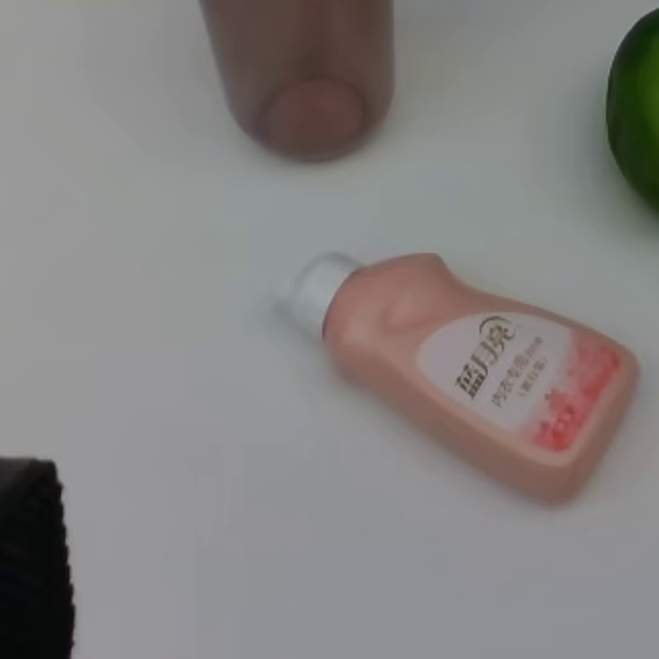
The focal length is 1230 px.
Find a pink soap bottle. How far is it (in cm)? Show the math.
Position in the image: (504, 380)
Edge pixels: (294, 278), (610, 436)
Size in pixels = sqrt((610 - 294)**2 + (436 - 278)**2) = 353 px
True size ~ 11.3 cm
Distance = focal length * true size / size in pixels = 1230 * 11.3 / 353 = 39.4 cm
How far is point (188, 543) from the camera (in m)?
0.38
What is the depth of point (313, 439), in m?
0.40
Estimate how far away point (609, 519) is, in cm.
38.4
